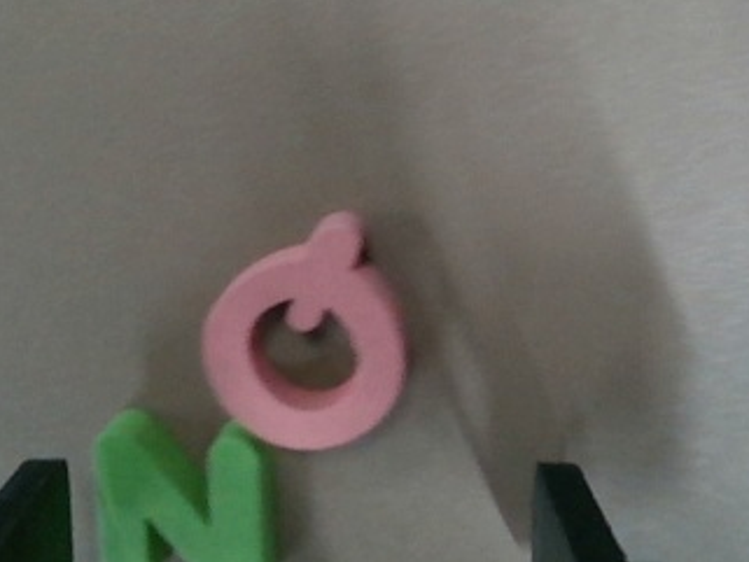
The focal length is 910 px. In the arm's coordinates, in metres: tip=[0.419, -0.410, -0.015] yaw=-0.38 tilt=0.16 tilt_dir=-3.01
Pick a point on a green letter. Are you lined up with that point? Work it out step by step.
Green letter: pixel (183, 502)
Spot straight below the gripper: (300, 524)
Gap right in the image ~ -0.017 m
Gap up in the image ~ 0.010 m
Image right, in the arm's axes = (cos(yaw), sin(yaw)) = (cos(-0.38), sin(-0.38)) = (0.929, -0.371)
Image up, in the arm's axes = (-sin(yaw), cos(yaw)) = (0.371, 0.929)
Move = gap right * image right + gap up * image up = -0.017 * (0.929, -0.371) + 0.010 * (0.371, 0.929) = (-0.012, 0.016) m
Target = tip + move = (0.419, -0.410) + (-0.012, 0.016) = (0.407, -0.394) m
Distance to move = sqrt((-0.012)**2 + 0.016**2) = 0.02000 m
Lined up (within 0.02 m)? 0.02000 >= 0.02, so no
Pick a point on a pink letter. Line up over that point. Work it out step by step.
Pink letter: pixel (304, 348)
Spot straight below the gripper: (300, 524)
Gap right in the image ~ 0.004 m
Gap up in the image ~ 0.037 m
Image right, in the arm's axes = (cos(yaw), sin(yaw)) = (cos(-0.38), sin(-0.38)) = (0.929, -0.371)
Image up, in the arm's axes = (-sin(yaw), cos(yaw)) = (0.371, 0.929)
Move = gap right * image right + gap up * image up = 0.004 * (0.929, -0.371) + 0.037 * (0.371, 0.929) = (0.017, 0.033) m
Target = tip + move = (0.419, -0.410) + (0.017, 0.033) = (0.436, -0.377) m
Distance to move = sqrt(0.017**2 + 0.033**2) = 0.037 m
Lined up before moving (within 0.02 m)? 0.037 >= 0.02, so no
